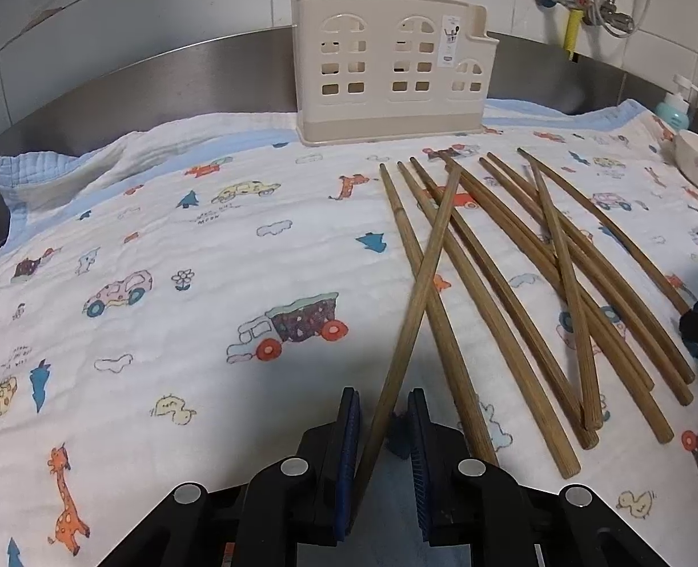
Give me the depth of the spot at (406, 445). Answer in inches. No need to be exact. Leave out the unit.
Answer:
4
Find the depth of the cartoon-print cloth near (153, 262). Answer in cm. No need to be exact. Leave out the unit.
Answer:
19
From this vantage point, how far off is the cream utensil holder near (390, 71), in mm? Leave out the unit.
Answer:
266
